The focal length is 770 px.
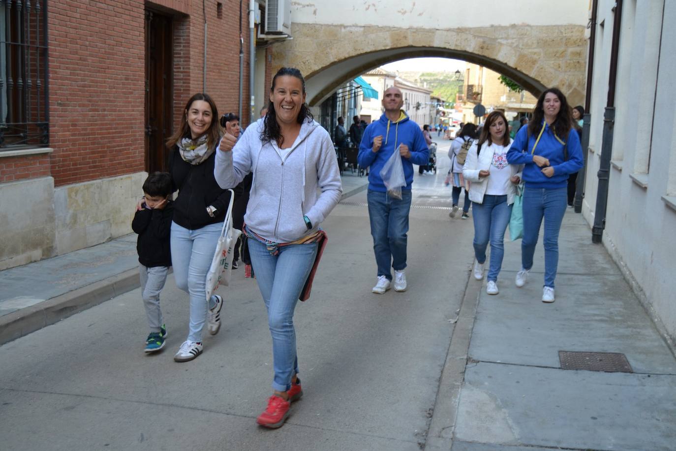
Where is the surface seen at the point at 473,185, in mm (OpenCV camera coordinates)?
(1338, -392, 7602)

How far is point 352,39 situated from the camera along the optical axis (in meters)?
18.9

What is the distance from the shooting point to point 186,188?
17.7 ft

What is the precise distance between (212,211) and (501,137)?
3557mm

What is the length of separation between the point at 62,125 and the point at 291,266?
623cm

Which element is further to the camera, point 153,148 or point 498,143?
point 153,148

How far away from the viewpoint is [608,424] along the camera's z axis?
4250 mm

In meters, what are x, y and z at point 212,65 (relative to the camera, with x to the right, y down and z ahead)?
(-2.41, -3.07, 14.76)

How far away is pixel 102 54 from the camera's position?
1027 cm

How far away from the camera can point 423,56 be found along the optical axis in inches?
885

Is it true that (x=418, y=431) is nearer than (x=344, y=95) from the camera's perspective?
Yes

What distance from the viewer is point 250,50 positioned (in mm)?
16812

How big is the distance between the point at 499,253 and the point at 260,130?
13.0 ft

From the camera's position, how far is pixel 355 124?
27.0m

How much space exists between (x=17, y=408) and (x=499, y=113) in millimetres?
5166

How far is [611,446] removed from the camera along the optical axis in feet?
13.0

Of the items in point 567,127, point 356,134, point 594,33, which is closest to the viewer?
point 567,127

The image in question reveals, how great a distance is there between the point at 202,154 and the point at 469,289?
3.55 metres

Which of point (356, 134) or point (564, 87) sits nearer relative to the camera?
point (564, 87)

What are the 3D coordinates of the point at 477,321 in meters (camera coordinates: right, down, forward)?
(1.18, 0.81, 6.50)

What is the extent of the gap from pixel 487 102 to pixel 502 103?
6.72 metres

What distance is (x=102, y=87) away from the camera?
1034 centimetres

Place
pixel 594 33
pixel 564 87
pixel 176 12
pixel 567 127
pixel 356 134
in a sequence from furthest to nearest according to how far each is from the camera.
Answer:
pixel 356 134 > pixel 564 87 > pixel 594 33 > pixel 176 12 > pixel 567 127
